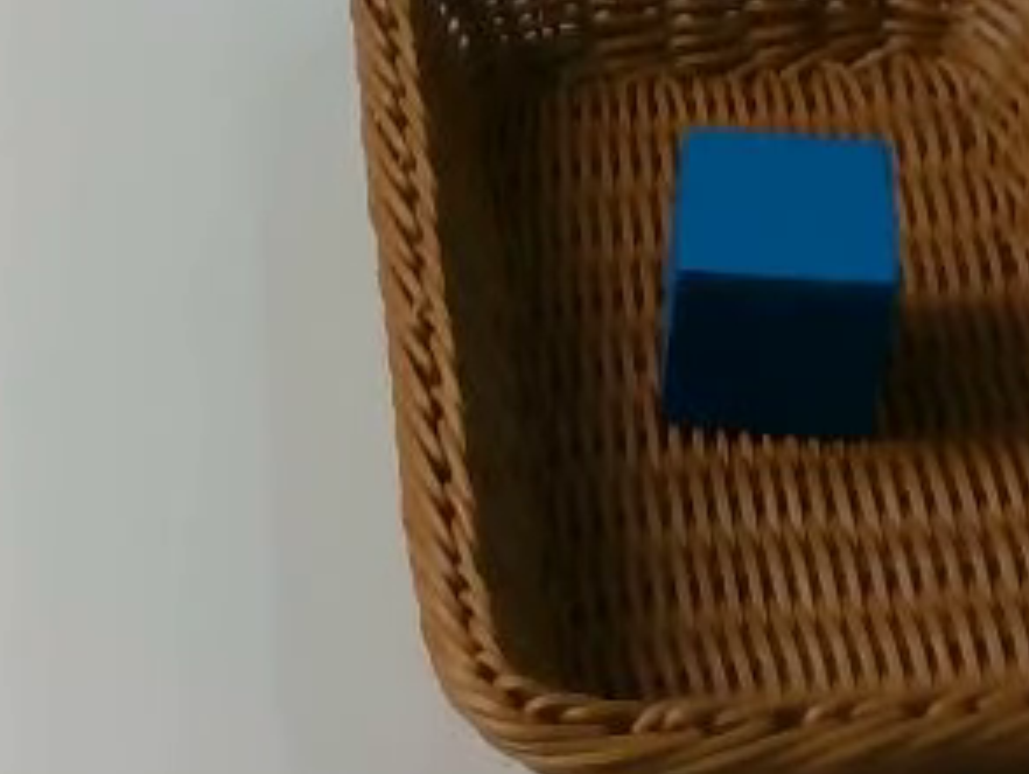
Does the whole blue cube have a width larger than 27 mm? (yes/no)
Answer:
Yes.
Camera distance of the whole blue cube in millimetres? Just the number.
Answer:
488
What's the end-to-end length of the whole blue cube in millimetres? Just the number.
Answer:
71
